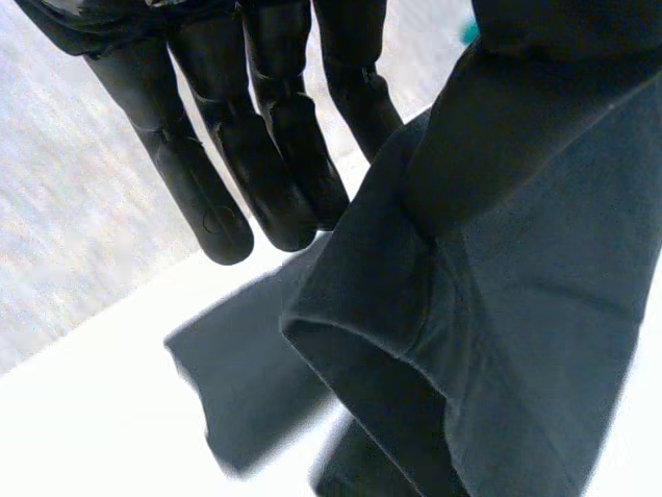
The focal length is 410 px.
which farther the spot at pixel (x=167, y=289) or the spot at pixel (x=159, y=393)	the spot at pixel (x=167, y=289)
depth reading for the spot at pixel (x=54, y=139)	24.8 inches
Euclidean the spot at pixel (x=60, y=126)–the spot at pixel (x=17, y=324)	12.4 inches
